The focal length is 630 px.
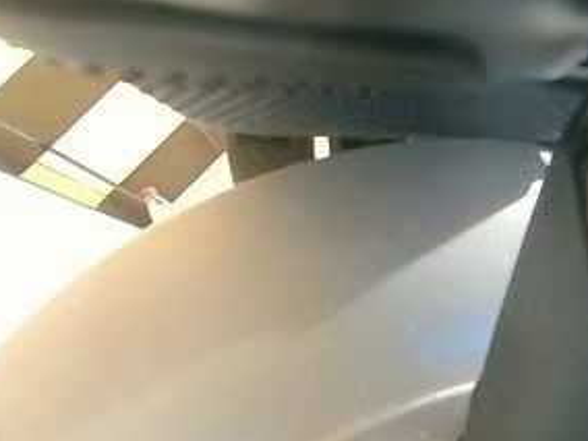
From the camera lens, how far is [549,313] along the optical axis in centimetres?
6.1

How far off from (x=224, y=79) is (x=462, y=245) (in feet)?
0.158

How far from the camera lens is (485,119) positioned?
0.076 m

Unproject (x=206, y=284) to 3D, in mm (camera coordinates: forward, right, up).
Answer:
(110, -14, -11)

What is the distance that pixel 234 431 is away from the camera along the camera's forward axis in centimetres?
10.9

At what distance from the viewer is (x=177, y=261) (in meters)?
0.113

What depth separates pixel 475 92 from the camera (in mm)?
65

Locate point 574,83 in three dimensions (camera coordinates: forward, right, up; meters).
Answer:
(0.060, 0.027, 0.014)

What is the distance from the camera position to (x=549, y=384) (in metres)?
0.063

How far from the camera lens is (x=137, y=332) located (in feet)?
0.369

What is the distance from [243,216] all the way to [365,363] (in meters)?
0.032

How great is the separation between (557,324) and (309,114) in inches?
1.51

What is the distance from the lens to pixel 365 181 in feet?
0.353

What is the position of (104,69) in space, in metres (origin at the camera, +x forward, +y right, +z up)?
(0.074, -0.018, 0.015)

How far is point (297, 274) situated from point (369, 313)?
1.3cm

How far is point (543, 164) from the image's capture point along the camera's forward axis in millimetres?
105

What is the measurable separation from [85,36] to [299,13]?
0.070 feet
